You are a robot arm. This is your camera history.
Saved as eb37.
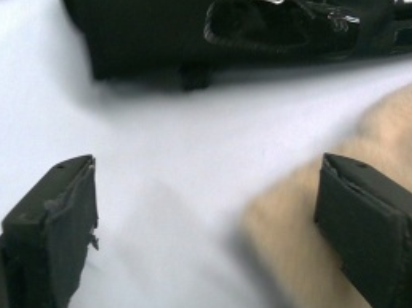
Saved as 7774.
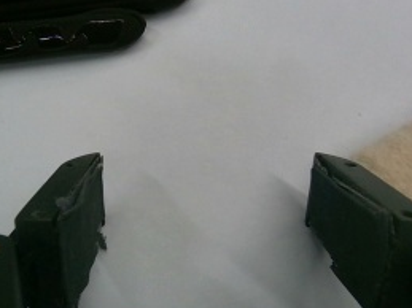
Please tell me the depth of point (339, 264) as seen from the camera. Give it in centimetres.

8.2 cm

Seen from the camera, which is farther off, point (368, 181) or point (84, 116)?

point (84, 116)

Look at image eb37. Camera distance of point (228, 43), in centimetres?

14.5 cm

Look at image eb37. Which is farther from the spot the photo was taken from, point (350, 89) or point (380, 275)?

point (350, 89)

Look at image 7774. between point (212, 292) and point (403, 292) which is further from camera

point (212, 292)

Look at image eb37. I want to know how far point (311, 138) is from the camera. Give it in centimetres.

14.8 cm

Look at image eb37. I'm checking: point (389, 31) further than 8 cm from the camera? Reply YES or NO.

YES

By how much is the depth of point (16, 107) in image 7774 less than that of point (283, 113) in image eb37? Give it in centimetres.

2.7 cm

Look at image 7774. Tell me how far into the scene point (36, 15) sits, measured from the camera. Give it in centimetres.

14.3 cm

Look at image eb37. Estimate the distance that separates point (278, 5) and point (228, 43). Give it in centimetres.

2.7 cm

